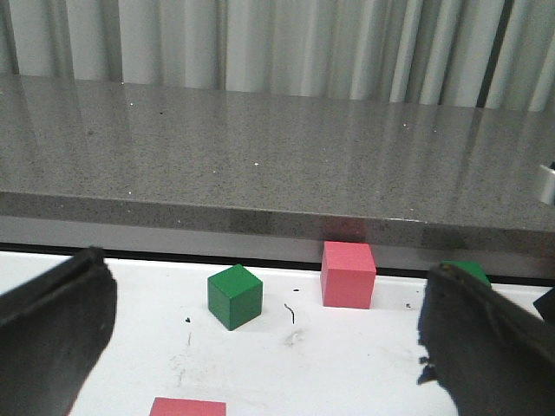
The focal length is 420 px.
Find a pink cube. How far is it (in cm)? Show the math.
Pixel: (348, 276)
Opposite edges: (346, 307), (350, 243)
Size in pixels = √((350 − 346)² + (307 − 243)²) = 64 px
Physical size ≈ 8.1 cm
Depth = focal length × physical size / size in pixels = 420 × 8.1 / 64 = 53.2 cm
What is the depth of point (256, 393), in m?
0.427
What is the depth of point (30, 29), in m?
1.097
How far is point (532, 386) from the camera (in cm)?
6.9
